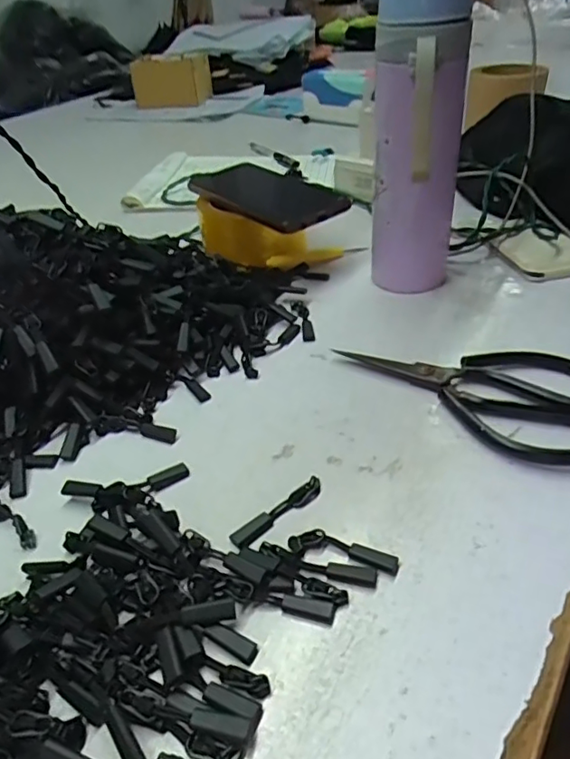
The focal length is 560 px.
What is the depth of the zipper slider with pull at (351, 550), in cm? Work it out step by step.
Opposite edges: (288, 538), (399, 562)
Real span parallel to the image plane ≈ 5.7 cm
Apparent span = sqrt((399 - 288)^2 + (562 - 538)^2) = 114 px
Depth = focal length * real span / apparent span = 560 * 5.7 / 114 = 28.0 cm
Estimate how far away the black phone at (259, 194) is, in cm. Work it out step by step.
Opposite edges: (189, 181), (351, 206)
Real span parallel to the image plane ≈ 15.0 cm
Apparent span = sqrt((351 - 189)^2 + (206 - 181)^2) = 164 px
Depth = focal length * real span / apparent span = 560 * 15.0 / 164 = 51.2 cm
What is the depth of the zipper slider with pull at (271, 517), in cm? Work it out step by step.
Opposite edges: (233, 545), (320, 483)
Real span parallel to the image plane ≈ 5.7 cm
Apparent span = sqrt((320 - 233)^2 + (545 - 483)^2) = 107 px
Depth = focal length * real span / apparent span = 560 * 5.7 / 107 = 29.8 cm
